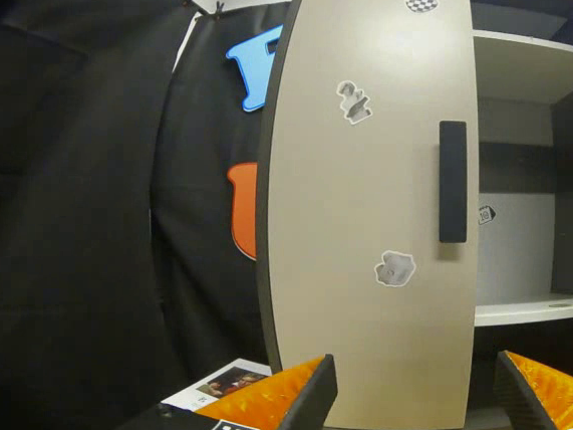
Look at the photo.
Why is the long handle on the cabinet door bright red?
It isn't red; it's black.
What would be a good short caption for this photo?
Stickered cabinet door beside black cloth
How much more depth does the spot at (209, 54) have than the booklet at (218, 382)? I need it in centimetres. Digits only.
30.7
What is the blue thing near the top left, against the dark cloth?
It looks like a blue cutout shaped like a letter.
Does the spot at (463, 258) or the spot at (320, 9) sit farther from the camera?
spot at (320, 9)
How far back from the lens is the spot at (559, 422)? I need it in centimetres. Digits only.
5.1
